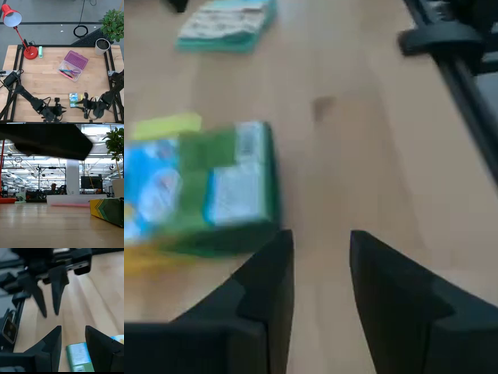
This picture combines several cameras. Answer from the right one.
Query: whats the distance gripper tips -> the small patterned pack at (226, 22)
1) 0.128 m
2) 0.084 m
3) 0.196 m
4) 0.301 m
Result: 4
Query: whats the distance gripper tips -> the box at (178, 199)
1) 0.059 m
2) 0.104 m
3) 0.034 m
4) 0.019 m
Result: 2
